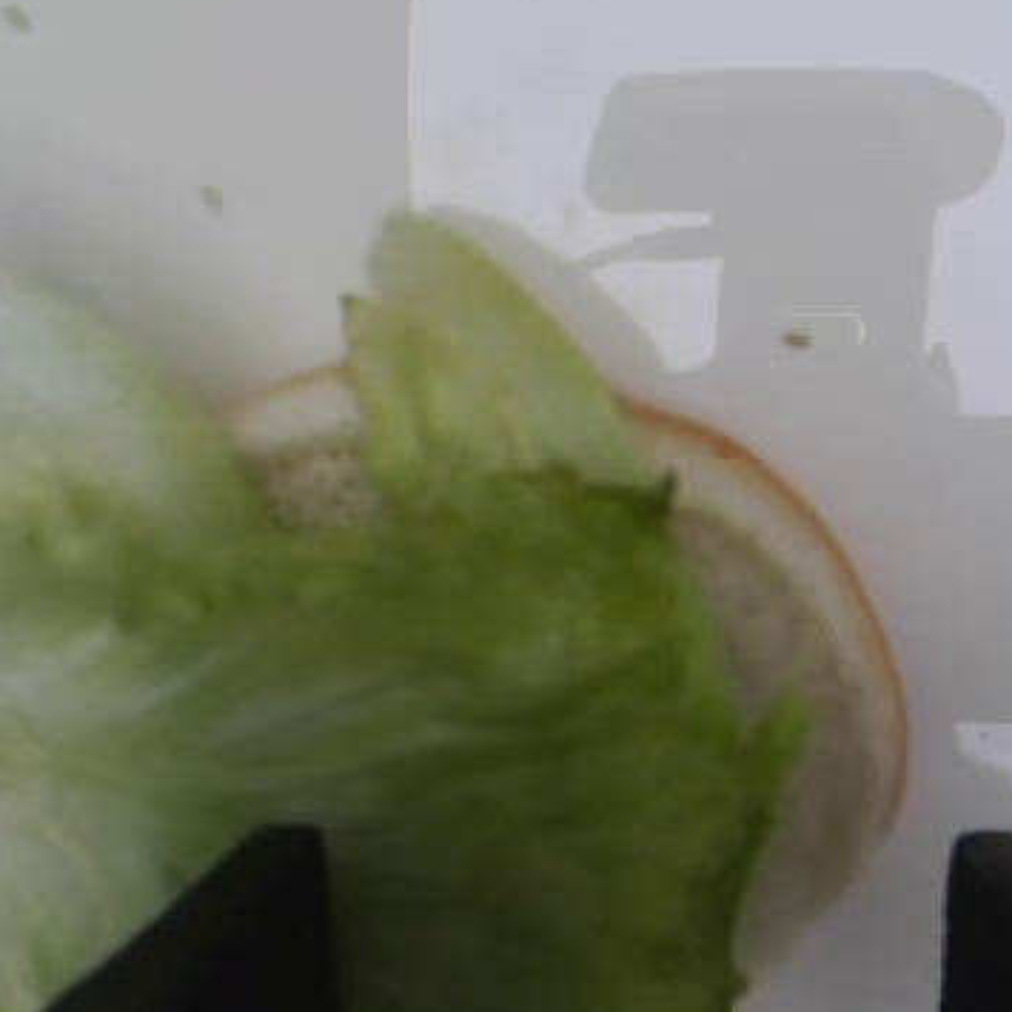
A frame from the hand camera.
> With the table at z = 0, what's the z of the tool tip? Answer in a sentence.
To bring its tips level with the table, the hand must descend 4.0 centimetres.
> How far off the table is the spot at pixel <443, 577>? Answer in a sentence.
Measured up from the table, the spot at pixel <443, 577> is at 3.2 centimetres.
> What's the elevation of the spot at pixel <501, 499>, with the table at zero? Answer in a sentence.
Relative to the table, the height of the spot at pixel <501, 499> is 2.8 centimetres.
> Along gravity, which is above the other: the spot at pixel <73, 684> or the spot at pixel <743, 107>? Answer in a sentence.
The one that's higher is the spot at pixel <73, 684>.
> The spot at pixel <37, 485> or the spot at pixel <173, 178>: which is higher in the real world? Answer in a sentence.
Of the spot at pixel <37, 485> and the spot at pixel <173, 178>, the spot at pixel <37, 485> is higher.
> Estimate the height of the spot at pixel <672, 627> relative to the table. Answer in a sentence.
Measured up from the table, the spot at pixel <672, 627> is at 2.9 centimetres.
